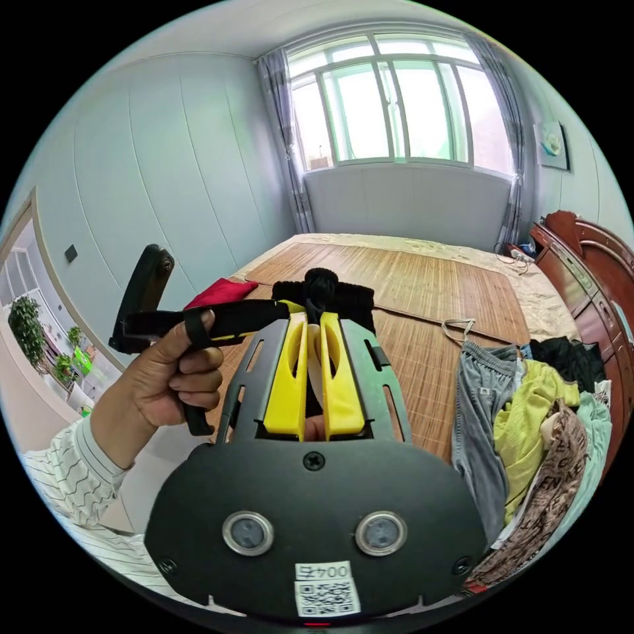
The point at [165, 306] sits 1.55 metres from the camera.
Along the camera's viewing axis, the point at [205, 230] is 1.73 metres out.
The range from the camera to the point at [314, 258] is 1.45 metres.
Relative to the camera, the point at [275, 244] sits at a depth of 2.73 metres.
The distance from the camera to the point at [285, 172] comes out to 2.30 metres.
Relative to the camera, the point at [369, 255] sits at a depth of 1.35 metres.
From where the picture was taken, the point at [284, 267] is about 1.40 metres away.
